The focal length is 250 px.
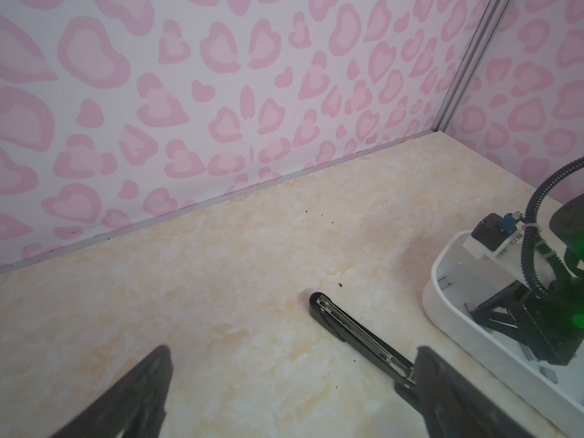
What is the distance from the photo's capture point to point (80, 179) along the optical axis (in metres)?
0.38

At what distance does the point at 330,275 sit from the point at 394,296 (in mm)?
100

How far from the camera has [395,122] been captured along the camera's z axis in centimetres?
66.7

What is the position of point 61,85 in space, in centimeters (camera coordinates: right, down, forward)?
(-28.7, -15.6, 30.7)

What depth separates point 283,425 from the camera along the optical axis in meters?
0.28

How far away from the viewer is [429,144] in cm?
67.8

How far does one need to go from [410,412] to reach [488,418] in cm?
29.4

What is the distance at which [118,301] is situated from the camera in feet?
1.17

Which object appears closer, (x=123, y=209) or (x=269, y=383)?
(x=269, y=383)

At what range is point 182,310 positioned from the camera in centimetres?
35.3

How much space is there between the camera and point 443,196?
53.7 cm

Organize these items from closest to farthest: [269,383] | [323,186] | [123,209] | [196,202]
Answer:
[269,383] → [123,209] → [196,202] → [323,186]

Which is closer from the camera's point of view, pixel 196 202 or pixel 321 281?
pixel 321 281

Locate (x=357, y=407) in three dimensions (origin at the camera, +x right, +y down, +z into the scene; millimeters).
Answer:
(76, 204, 291)

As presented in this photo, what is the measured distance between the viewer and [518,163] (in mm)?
636

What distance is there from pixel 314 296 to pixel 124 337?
0.835ft

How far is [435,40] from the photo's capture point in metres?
0.56

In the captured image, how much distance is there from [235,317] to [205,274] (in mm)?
84

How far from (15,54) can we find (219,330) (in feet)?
1.26

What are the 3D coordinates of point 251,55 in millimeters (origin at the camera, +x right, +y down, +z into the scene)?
(-65, -243, 394)

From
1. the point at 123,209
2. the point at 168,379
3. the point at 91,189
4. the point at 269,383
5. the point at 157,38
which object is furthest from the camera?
the point at 123,209

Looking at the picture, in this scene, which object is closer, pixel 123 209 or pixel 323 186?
pixel 123 209

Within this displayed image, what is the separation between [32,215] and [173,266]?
0.22 metres
